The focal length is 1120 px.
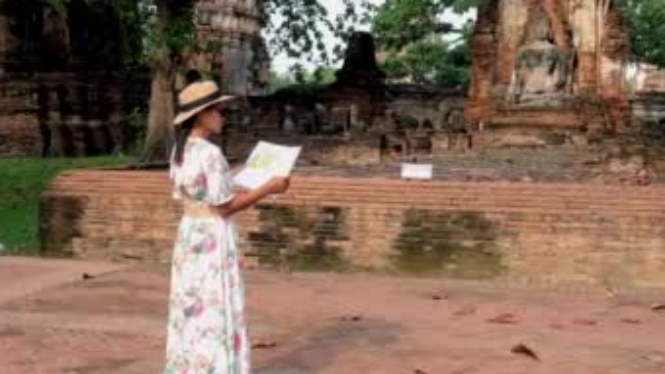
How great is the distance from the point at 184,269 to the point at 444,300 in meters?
3.69

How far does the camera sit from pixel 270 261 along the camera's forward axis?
974 cm

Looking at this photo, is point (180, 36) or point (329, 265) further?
point (180, 36)

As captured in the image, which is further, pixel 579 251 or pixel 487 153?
pixel 487 153

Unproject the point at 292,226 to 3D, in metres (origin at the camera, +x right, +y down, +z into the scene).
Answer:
(-0.34, 0.34, 9.71)

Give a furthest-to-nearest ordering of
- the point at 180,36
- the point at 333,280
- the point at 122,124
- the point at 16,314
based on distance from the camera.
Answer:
1. the point at 122,124
2. the point at 180,36
3. the point at 333,280
4. the point at 16,314

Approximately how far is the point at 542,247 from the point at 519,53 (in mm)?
13433

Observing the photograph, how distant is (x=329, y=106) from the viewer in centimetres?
2880

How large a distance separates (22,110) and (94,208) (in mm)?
18919

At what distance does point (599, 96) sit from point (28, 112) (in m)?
14.4

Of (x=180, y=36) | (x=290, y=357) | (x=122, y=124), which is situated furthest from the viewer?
(x=122, y=124)

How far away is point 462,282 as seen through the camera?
9.12 meters

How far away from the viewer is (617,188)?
923cm

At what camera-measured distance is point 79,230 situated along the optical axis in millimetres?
10494

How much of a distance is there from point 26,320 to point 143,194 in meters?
2.78

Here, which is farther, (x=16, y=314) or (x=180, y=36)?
(x=180, y=36)

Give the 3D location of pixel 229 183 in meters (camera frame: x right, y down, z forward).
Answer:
(-0.46, -0.02, 5.09)

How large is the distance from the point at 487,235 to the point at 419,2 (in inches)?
1304

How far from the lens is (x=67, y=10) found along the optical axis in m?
31.3

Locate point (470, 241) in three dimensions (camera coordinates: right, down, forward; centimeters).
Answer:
(113, 45, 927)

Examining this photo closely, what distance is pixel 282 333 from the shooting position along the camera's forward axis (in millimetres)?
7214

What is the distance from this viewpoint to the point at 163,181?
33.6 feet

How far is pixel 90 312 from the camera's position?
25.8 feet
